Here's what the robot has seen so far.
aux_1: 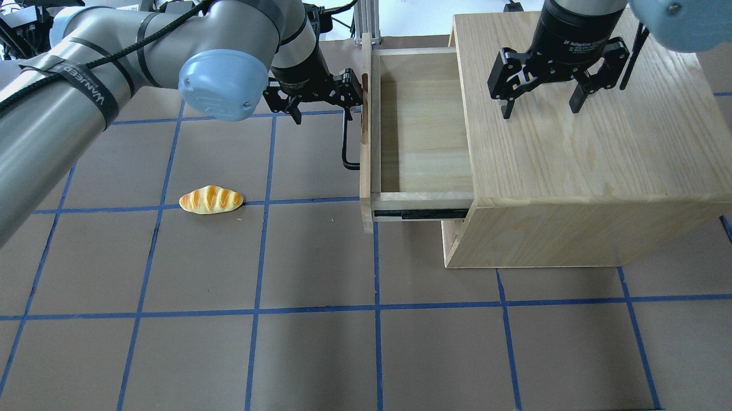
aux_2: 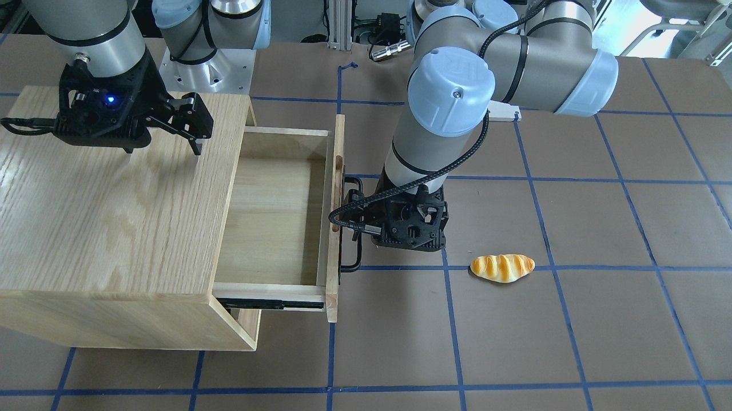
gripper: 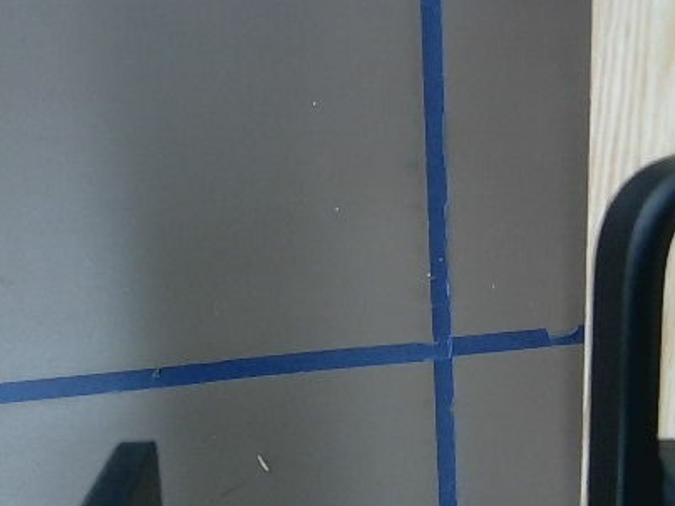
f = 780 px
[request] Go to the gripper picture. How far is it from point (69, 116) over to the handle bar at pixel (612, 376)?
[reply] about 280mm
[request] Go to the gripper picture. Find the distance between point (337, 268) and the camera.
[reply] about 367mm
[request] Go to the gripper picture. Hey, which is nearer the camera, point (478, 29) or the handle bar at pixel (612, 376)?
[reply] the handle bar at pixel (612, 376)
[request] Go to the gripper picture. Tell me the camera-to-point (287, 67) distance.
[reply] about 350mm
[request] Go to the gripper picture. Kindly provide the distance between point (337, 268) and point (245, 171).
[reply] about 62mm
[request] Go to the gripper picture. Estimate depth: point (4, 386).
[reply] about 357mm
